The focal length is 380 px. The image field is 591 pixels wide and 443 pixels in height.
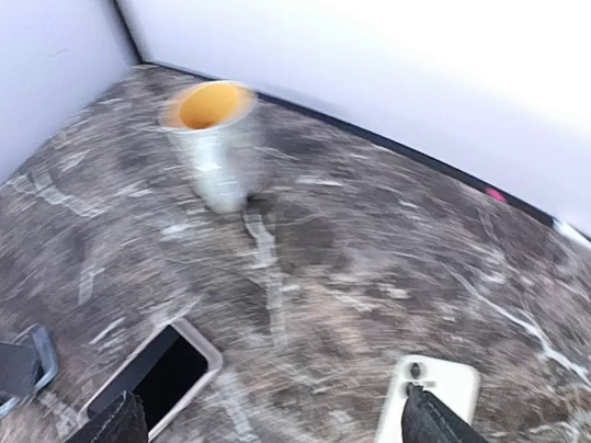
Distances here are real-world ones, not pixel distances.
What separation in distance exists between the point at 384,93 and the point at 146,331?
0.401 m

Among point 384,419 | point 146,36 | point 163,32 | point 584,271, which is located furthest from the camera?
point 146,36

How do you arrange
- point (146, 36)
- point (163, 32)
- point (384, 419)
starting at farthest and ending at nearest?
point (146, 36)
point (163, 32)
point (384, 419)

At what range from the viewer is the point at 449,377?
294 millimetres

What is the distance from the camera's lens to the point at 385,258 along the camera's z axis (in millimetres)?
383

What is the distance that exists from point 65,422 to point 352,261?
1.167 ft

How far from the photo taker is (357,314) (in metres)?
0.353

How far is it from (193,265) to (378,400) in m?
0.239

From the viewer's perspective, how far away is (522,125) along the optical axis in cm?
35.8

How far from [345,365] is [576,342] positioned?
0.802 feet

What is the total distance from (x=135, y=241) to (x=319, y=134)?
0.278 metres

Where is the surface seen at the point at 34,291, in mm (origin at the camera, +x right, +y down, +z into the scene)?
(-341, 91, 404)

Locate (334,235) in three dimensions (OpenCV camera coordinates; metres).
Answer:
(0.043, 0.015, 0.407)

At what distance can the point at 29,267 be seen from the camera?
428 millimetres

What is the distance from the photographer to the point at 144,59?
0.746 m

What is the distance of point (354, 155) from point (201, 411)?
0.346m

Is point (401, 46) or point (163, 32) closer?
point (401, 46)

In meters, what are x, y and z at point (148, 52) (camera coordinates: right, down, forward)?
(-0.313, -0.368, 0.712)

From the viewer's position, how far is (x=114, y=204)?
0.472 meters

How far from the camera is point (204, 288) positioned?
1.266 feet

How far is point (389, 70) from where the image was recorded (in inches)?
16.75

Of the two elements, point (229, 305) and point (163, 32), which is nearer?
point (229, 305)
